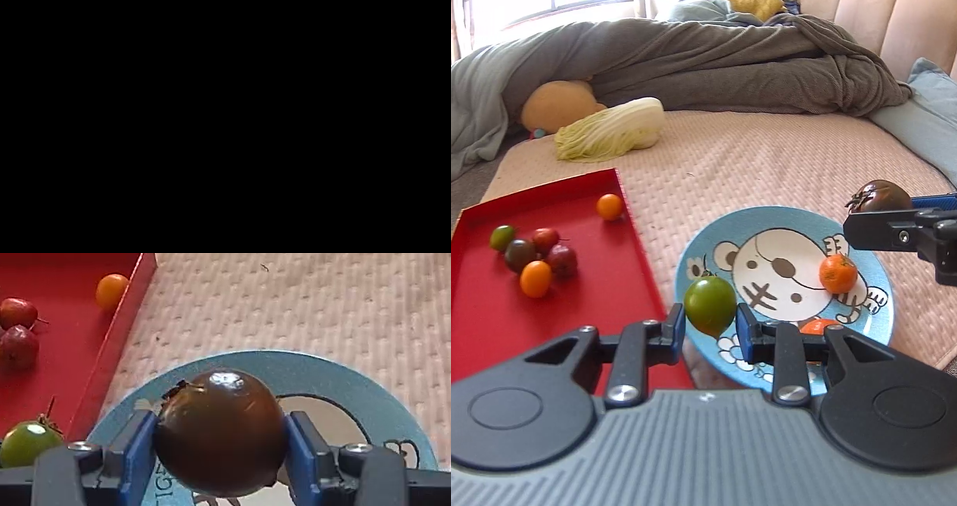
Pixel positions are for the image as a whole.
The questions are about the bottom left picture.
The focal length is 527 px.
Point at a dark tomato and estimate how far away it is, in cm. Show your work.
Pixel: (222, 430)
Edges: (220, 370), (220, 497)
Apparent size = 497 - 370 = 127 px
True size ~ 3.3 cm
Distance = focal length * true size / apparent size = 527 * 3.3 / 127 = 13.7 cm
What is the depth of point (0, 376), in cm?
38.9
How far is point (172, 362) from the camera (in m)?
0.381
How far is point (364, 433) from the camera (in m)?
0.297
